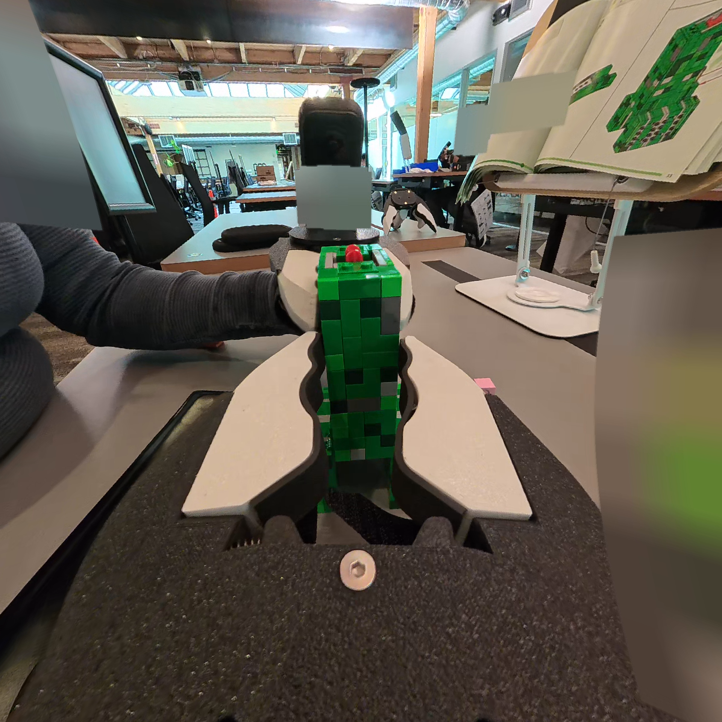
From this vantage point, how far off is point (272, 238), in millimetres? Estimated at 761 millimetres.
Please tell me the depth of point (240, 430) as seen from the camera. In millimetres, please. I'd say 79 millimetres.
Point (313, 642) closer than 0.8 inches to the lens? no
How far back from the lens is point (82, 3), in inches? 136.3 inches, roughly.
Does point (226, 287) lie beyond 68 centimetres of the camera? no
